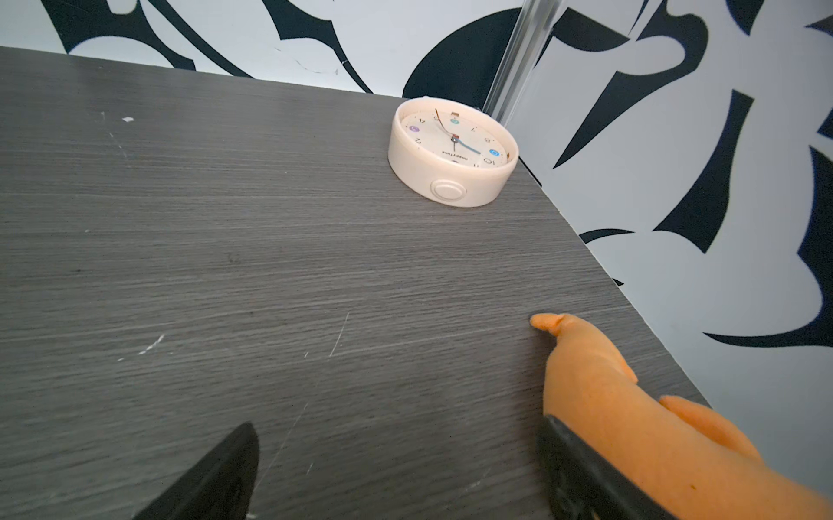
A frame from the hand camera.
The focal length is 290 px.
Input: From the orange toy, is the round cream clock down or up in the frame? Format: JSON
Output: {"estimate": "up"}
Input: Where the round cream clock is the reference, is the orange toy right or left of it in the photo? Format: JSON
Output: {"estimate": "right"}
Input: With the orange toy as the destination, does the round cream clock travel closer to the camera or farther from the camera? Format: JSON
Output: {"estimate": "closer"}
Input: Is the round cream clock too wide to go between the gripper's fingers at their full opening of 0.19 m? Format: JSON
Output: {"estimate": false}
